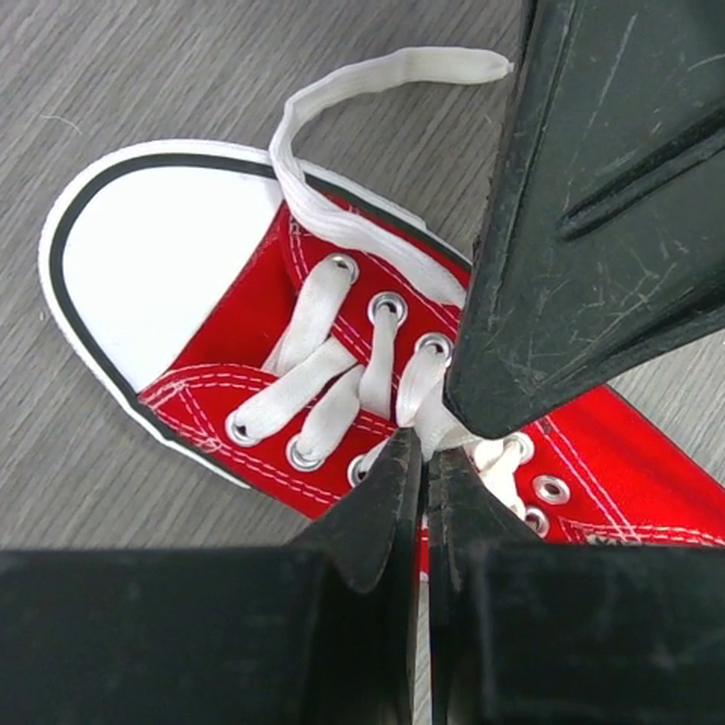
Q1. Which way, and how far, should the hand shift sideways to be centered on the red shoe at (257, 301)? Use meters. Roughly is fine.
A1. 0.04 meters to the left

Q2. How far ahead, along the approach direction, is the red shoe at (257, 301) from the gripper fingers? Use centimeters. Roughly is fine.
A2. 4 centimeters

